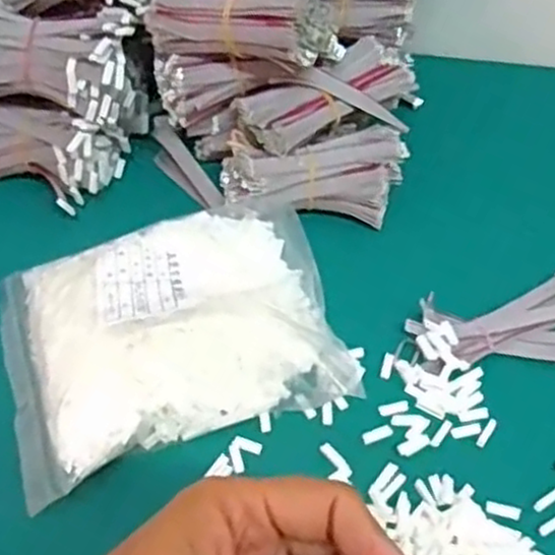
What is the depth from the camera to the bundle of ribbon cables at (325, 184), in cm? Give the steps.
Edges: (234, 152), (400, 182)
Real size across the line of sight ≈ 9.7 cm
Apparent size = √((400 - 234)² + (182 - 152)²) = 169 px
Focal length ≈ 770 px
Distance = focal length · real size / apparent size = 770 · 9.7 / 169 = 44.2 cm
